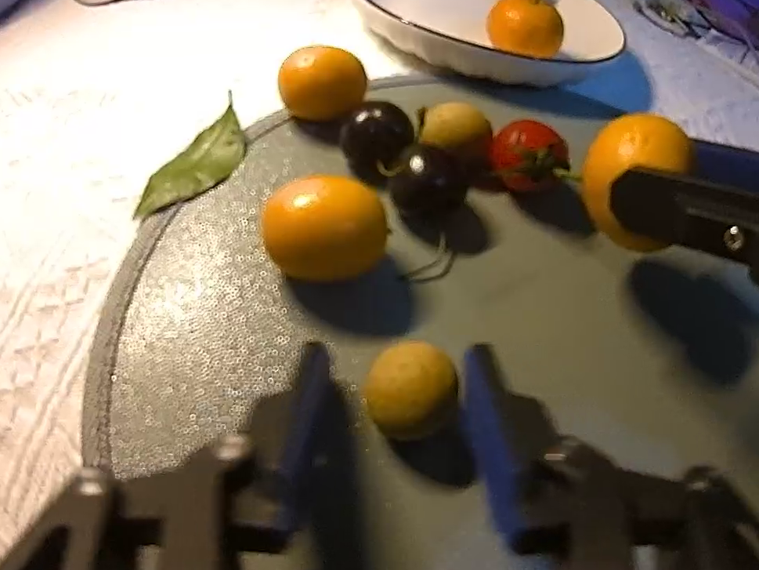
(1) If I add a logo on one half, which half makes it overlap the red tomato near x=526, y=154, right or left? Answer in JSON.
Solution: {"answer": "right"}
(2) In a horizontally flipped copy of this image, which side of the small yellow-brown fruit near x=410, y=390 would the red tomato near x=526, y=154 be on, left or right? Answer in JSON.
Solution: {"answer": "left"}
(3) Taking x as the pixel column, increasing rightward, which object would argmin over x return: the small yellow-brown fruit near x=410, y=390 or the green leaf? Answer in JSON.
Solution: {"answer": "the green leaf"}
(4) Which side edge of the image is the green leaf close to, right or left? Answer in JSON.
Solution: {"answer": "left"}
